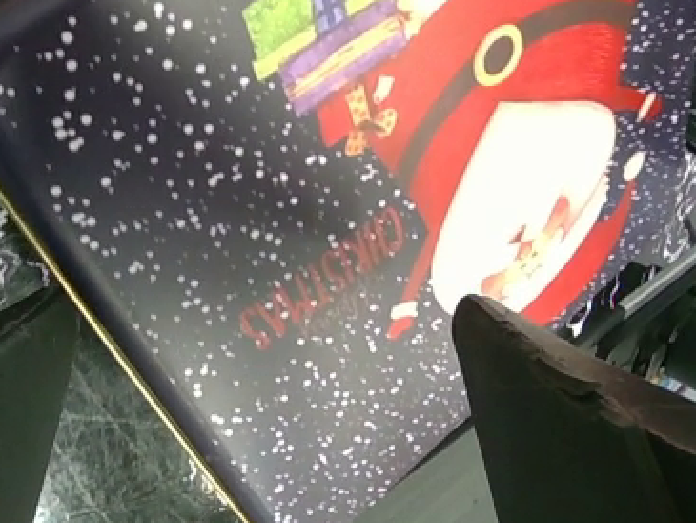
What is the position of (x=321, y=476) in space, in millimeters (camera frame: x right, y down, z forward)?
(-7, 51, 181)

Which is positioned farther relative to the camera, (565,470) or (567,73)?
(567,73)

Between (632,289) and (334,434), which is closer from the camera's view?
(334,434)

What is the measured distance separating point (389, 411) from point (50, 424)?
0.280 ft

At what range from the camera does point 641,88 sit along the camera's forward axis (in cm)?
19.5

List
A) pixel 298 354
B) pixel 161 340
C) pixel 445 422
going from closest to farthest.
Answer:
pixel 161 340 → pixel 298 354 → pixel 445 422

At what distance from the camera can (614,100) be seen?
189 millimetres

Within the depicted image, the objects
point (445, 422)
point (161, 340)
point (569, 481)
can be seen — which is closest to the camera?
point (569, 481)

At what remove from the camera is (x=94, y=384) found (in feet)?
0.662

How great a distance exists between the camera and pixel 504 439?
0.416 feet

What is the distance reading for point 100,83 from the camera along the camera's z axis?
0.327 feet

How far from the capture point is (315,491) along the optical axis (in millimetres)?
183

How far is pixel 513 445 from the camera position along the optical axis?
0.398ft

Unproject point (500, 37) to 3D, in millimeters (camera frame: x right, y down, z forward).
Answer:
(30, -45, 149)

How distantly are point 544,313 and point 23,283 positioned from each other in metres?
0.141

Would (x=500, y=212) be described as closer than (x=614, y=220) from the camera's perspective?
Yes

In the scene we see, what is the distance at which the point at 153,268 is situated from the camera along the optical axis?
0.121 m

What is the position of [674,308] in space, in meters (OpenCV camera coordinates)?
(0.212, 0.030, 0.509)

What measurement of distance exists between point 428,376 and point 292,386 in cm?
4.6

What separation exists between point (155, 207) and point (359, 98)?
0.042m

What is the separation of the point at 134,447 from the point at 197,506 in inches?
1.82

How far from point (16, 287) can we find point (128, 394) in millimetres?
54

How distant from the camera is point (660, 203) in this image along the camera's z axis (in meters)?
0.236
